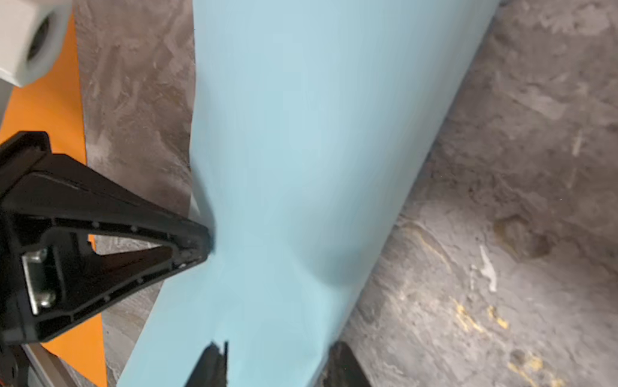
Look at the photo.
1. Is the surface at (23, 326) nearer than 9in to the camera or not?
Yes
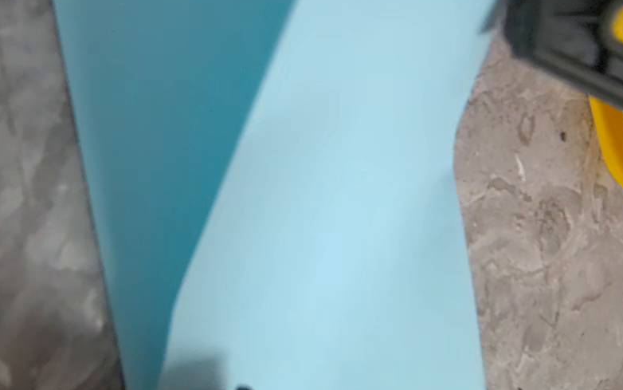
2. Is the surface at (95, 252) nearer than 7in to the camera or not?
Yes
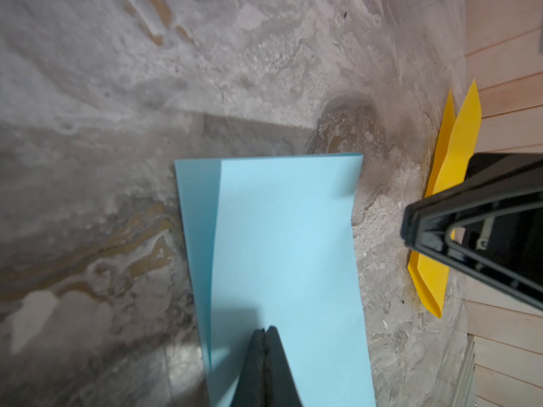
3. Is the surface at (122, 70) nearer than 5.5in to the camera or not?
Yes
